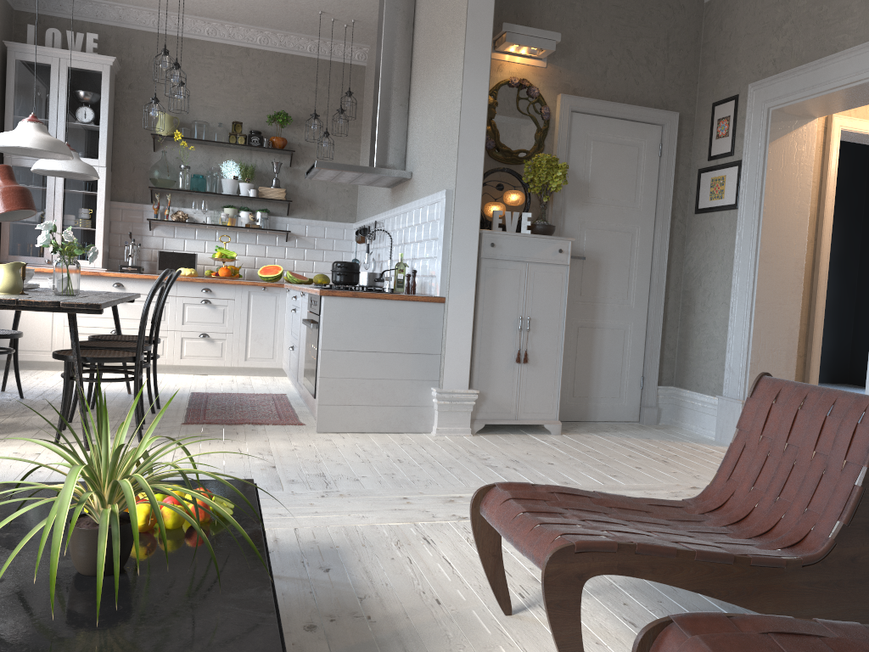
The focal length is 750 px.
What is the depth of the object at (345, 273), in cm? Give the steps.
Opposite edges: (331, 272), (359, 272)
Actual size ≈ 17.5 cm
Size in the image = 359 − 331 = 28 px
Distance = focal length × actual size / size in the image = 750 × 17.5 / 28 = 468.8 cm
